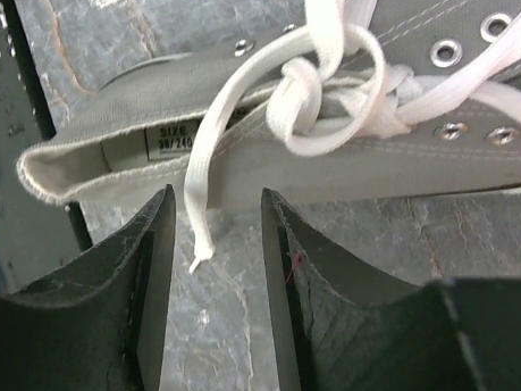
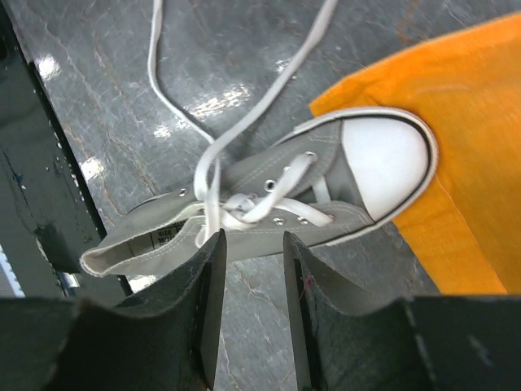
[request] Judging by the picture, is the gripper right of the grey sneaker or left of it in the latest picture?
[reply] left
